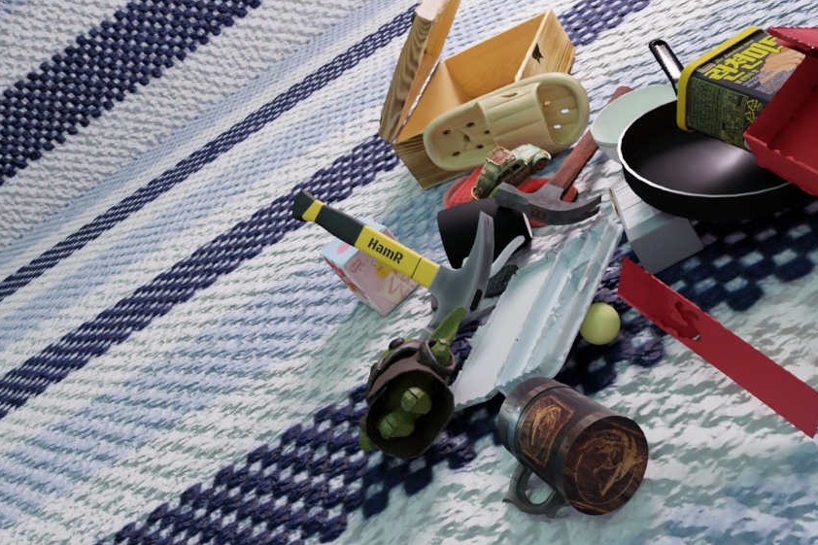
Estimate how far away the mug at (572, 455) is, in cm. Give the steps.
Edge pixels: (500, 440), (646, 440)
Actual size across the view ≈ 11.9 cm
Size in pixels = 646 - 500 = 146 px
Focal length ≈ 890 px
Depth = focal length × actual size / size in pixels = 890 × 11.9 / 146 = 72.5 cm
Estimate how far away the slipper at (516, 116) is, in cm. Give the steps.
Edge pixels: (423, 139), (589, 105)
Actual size across the view ≈ 23.3 cm
Size in pixels = √((589 - 423)² + (139 - 105)²) = 169 px
Depth = focal length × actual size / size in pixels = 890 × 23.3 / 169 = 122.7 cm
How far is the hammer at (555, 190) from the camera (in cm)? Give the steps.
Edge pixels: (496, 202), (632, 88)
Actual size across the view ≈ 22.3 cm
Size in pixels = √((632 - 496)² + (202 - 88)²) = 177 px
Depth = focal length × actual size / size in pixels = 890 × 22.3 / 177 = 112.1 cm
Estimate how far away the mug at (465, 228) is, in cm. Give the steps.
Edge pixels: (441, 240), (526, 218)
Actual size across the view ≈ 10.5 cm
Size in pixels = √((526 - 441)² + (240 - 218)²) = 88 px
Depth = focal length × actual size / size in pixels = 890 × 10.5 / 88 = 106.2 cm
